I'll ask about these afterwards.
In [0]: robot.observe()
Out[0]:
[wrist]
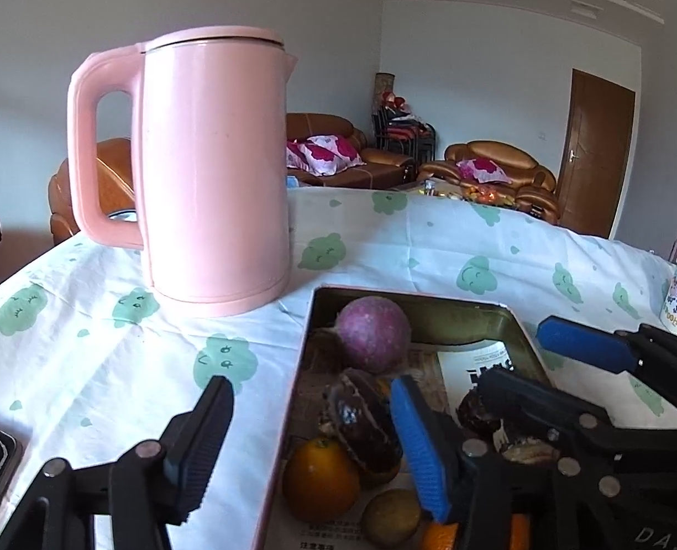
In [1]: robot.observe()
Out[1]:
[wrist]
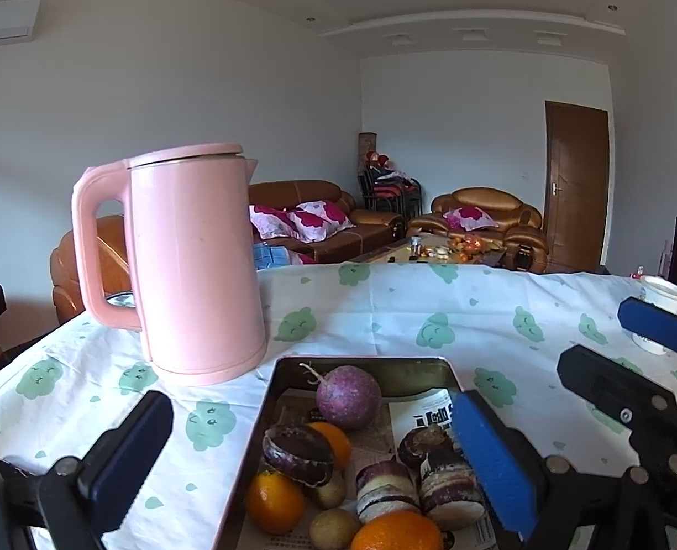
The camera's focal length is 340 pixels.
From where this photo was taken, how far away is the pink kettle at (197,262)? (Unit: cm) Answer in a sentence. The camera sees the pink kettle at (197,262) at a depth of 28.6 centimeters.
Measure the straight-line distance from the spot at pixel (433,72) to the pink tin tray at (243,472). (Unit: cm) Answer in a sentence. The Euclidean distance from the spot at pixel (433,72) to the pink tin tray at (243,472) measures 489.5 centimeters.
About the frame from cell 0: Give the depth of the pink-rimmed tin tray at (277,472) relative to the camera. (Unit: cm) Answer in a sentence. The pink-rimmed tin tray at (277,472) lies at roughly 11.3 centimeters from the camera.
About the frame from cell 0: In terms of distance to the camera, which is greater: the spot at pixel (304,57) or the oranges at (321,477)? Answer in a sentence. Of the two, the spot at pixel (304,57) and the oranges at (321,477), the farther is the spot at pixel (304,57).
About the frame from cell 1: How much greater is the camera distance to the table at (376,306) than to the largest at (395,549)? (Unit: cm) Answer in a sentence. The offset in depth of the table at (376,306) relative to the largest at (395,549) is 31.9 centimeters.
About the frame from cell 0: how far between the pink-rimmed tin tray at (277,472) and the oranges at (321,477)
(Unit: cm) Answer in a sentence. Taking depth into account, the pink-rimmed tin tray at (277,472) and the oranges at (321,477) are 1.8 centimeters apart.
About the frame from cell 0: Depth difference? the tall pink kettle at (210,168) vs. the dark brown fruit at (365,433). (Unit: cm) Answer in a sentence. From the viewpoint, the tall pink kettle at (210,168) is farther than the dark brown fruit at (365,433) by approximately 9.9 centimeters.
